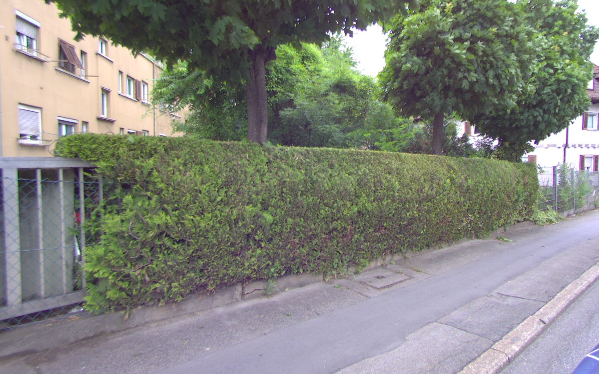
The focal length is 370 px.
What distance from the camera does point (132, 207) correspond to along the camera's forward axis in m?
3.00

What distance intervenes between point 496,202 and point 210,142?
661cm

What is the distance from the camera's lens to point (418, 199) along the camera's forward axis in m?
5.68

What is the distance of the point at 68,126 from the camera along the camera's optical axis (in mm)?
15527

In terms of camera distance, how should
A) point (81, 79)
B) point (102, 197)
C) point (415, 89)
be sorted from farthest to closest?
point (81, 79)
point (415, 89)
point (102, 197)

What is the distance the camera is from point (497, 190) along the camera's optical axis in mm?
7717

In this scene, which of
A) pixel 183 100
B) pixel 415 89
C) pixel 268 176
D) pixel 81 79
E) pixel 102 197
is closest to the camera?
pixel 102 197

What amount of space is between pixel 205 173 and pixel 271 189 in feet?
2.55

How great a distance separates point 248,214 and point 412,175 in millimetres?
2988

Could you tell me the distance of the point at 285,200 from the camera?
156 inches

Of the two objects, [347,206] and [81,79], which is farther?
[81,79]

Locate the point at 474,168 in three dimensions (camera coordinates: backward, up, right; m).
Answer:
(-7.06, 0.34, 3.36)

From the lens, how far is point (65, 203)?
114 inches

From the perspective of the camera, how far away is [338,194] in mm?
4516

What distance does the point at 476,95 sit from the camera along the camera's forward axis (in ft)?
21.7

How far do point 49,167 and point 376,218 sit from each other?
3790mm

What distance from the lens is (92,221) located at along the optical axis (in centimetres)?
295

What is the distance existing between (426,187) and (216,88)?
8185 mm

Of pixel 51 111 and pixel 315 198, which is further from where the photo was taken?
pixel 51 111

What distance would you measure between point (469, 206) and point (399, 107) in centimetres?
227

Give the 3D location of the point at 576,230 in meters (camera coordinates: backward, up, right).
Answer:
(-9.38, -1.04, 7.03)

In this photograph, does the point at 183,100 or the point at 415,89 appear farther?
the point at 183,100

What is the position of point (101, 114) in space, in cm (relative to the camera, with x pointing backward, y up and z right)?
(-1888, 360, -1013)
